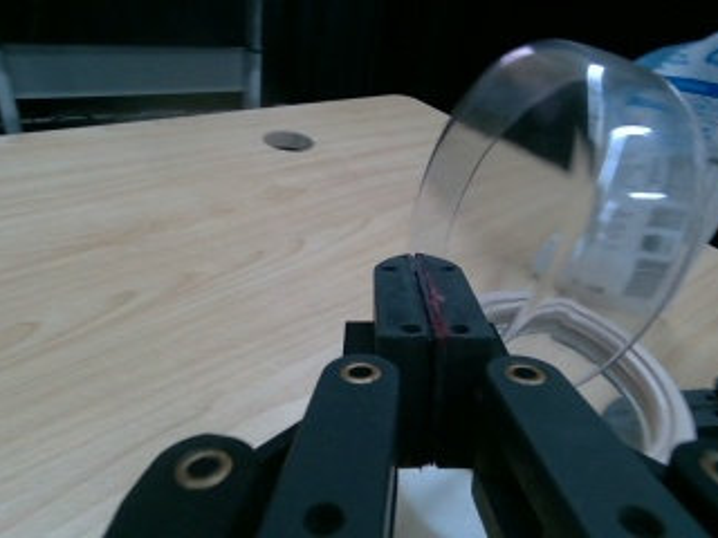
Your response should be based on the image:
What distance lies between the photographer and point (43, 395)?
217mm

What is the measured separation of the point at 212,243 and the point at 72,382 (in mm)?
128

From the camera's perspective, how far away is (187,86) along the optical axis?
5.195 ft

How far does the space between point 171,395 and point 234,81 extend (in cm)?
163.6

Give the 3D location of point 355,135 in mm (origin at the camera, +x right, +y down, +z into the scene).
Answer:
(-3, -143, 522)

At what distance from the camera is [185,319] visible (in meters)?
0.268

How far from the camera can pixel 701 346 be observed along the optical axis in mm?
327

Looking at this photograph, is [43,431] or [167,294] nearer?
[43,431]

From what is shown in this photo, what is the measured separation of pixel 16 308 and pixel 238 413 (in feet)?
0.441

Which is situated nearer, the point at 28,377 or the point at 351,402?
the point at 351,402

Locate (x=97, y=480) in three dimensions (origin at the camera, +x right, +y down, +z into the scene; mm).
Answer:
(-103, 84, 191)

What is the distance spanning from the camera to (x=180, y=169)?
401mm

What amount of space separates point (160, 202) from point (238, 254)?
0.083 metres

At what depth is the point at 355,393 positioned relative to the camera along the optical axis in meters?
0.067

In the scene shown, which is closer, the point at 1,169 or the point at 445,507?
the point at 445,507

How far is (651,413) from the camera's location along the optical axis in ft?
0.479

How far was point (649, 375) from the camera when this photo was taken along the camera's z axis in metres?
0.154

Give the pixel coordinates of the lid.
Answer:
(562, 202)
